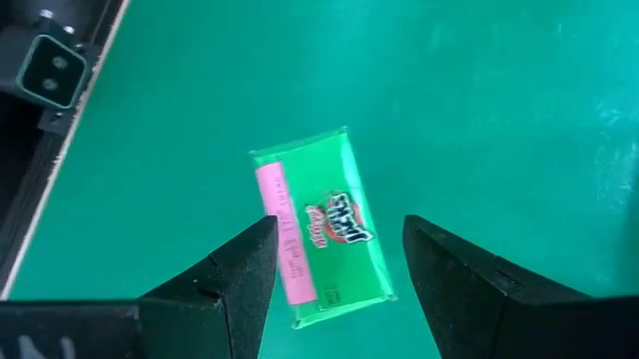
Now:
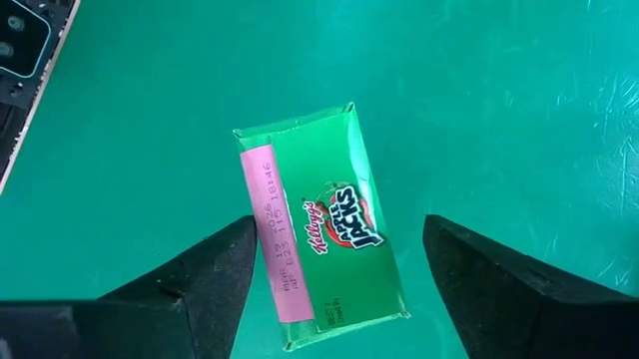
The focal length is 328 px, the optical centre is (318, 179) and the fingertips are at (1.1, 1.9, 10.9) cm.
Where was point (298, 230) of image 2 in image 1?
[302, 229]
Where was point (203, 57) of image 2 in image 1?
[218, 86]
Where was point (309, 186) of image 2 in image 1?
[310, 194]
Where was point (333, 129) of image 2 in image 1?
[330, 148]
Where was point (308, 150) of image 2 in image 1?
[313, 166]
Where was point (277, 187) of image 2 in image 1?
[285, 196]
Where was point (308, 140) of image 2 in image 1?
[309, 157]
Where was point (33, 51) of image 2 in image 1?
[72, 85]
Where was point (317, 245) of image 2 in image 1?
[317, 241]
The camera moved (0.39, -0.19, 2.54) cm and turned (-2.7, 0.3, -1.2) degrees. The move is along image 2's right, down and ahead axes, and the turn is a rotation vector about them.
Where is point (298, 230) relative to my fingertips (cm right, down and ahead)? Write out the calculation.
Match in image 1: (302, 229)
Lens distortion: small
Corrected for the turn = (302, 229) rotated by (2.7, -0.3, 1.2) degrees = (300, 213)
Parallax in y = 213 − 230 = -17 px
Pixels from centre = 213 − 179 = 34 px
Depth = (focal length × move down − pixels from centre × move ahead) / parallax = (328 × (-0.19) − 34 × 2.54) / (-17) = (-62.32 − 86.36) / (-17) = -148.68 / (-17) = 8.7 cm
Right of the camera = (x − centre x) × depth / focal length = (298 − 318) × 8.7 / 328 = -0.5 cm
Down from the camera = (y − centre y) × depth / focal length = (230 − 179) × 8.7 / 328 = 1.4 cm
From the fingertips = (right, down, depth) − fingertips = (-0.5, 1.4, 8.7) − (1.1, 1.9, 10.9) = (-1.6, -0.5, -2.2) cm
Would closing now pinch that exact spot? maybe
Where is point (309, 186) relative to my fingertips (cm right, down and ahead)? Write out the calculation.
Match in image 1: (310, 194)
Lens distortion: small
Corrected for the turn = (310, 194) rotated by (2.7, -0.3, 1.2) degrees = (308, 178)
Parallax in y = 178 − 186 = -8 px, too small to triangulate
Depth by eye ≈ 9.6 cm
Right of the camera = (x − centre x) × depth / focal length = (309 − 318) × 9.6 / 328 = -0.3 cm
Down from the camera = (y − centre y) × depth / focal length = (186 − 179) × 9.6 / 328 = 0.2 cm
From the fingertips = (right, down, depth) − fingertips = (-0.3, 0.2, 9.6) − (1.1, 1.9, 10.9) = (-1.4, -1.7, -1.3) cm
Would closing now pinch that exact spot? no
